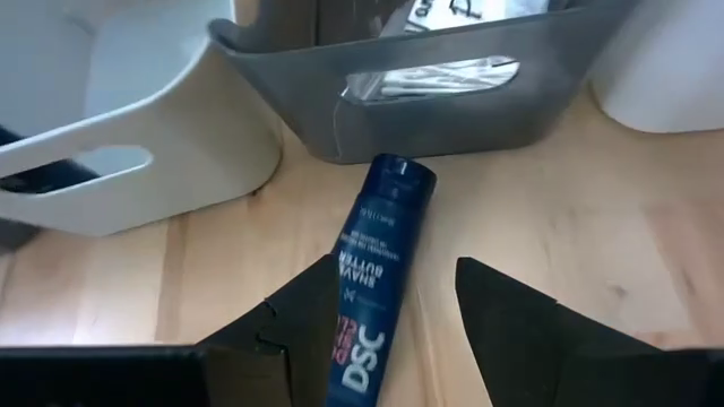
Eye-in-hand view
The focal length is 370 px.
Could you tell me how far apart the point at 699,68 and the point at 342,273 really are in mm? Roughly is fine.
In the real scene, the point at 699,68 and the point at 342,273 are separated by 148 millimeters, point to point.
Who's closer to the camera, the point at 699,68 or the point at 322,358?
Of the point at 699,68 and the point at 322,358, the one in front from the camera's view is the point at 322,358.
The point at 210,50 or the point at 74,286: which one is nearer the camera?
Checking the point at 210,50 against the point at 74,286, the one with less depth is the point at 210,50.
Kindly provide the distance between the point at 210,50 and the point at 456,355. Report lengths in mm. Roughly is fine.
The direct distance between the point at 210,50 and the point at 456,355 works out to 146 millimeters.
